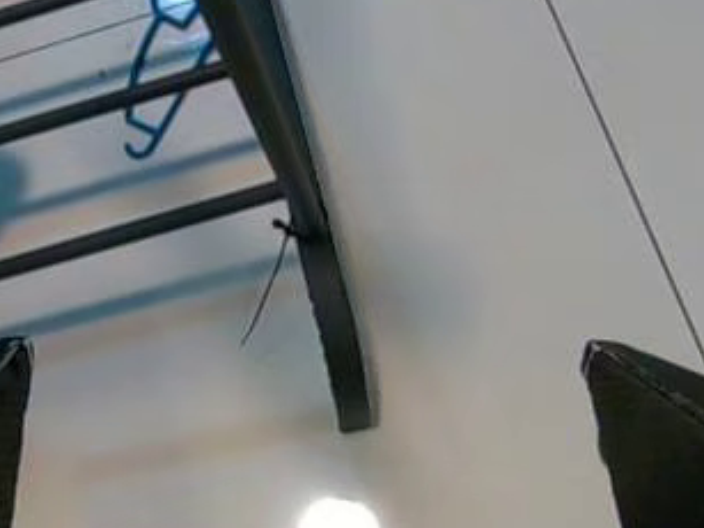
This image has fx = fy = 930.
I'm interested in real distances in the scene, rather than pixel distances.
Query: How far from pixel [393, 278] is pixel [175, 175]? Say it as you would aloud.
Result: eight inches
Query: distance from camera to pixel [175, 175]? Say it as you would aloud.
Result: thirty inches
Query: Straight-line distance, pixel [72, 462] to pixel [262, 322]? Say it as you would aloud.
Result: seven inches
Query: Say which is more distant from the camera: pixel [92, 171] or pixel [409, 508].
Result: pixel [92, 171]
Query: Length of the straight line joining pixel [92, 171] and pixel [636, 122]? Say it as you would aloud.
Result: seventeen inches
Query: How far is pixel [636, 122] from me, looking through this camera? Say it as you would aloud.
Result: thirty inches
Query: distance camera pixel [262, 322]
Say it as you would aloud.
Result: twenty-eight inches
